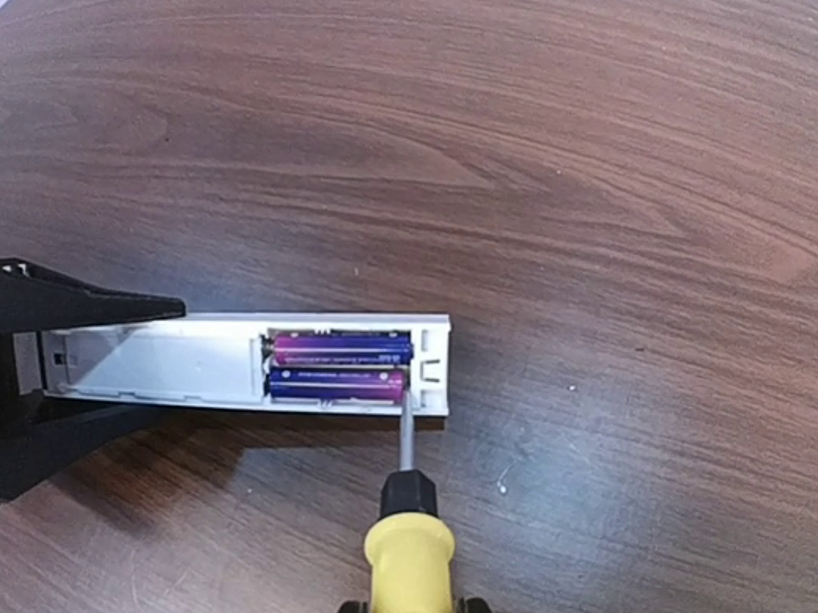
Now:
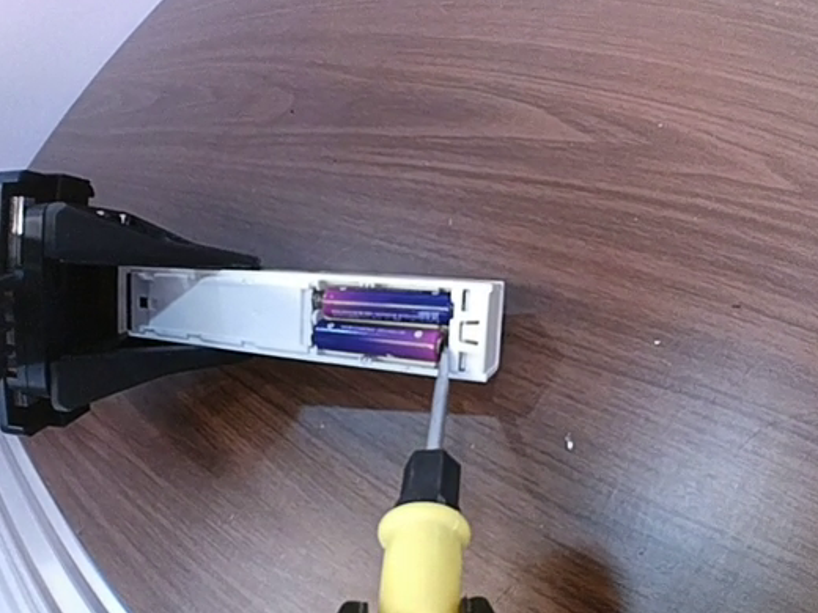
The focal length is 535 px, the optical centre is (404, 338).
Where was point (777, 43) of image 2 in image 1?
[665, 89]
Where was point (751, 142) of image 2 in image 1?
[644, 190]
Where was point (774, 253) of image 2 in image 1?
[670, 298]
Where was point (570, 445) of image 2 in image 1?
[503, 489]
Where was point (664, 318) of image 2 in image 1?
[576, 364]
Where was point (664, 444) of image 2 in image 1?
[588, 480]
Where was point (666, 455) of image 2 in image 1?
[591, 489]
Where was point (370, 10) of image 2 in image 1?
[246, 27]
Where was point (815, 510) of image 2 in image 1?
[722, 519]
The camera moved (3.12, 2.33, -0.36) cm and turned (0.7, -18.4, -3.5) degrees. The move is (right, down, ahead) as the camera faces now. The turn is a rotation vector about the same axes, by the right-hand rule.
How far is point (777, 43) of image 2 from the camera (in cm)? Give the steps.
Same point in image 1: (665, 89)
Lens distortion: too large to triangulate
Depth by eye: about 17.6 cm
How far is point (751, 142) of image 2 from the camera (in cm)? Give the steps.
Same point in image 1: (644, 190)
Lens distortion: too large to triangulate
Depth by eye: about 16.6 cm
